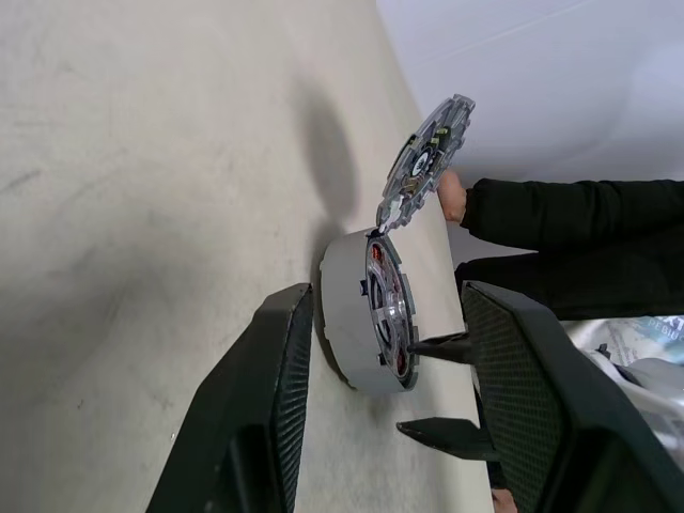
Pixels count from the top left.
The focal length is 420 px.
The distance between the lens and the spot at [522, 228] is 0.876 m.
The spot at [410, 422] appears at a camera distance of 0.235 m.
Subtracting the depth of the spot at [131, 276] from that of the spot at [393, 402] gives 0.162 m.
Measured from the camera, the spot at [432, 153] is 0.225 m away.
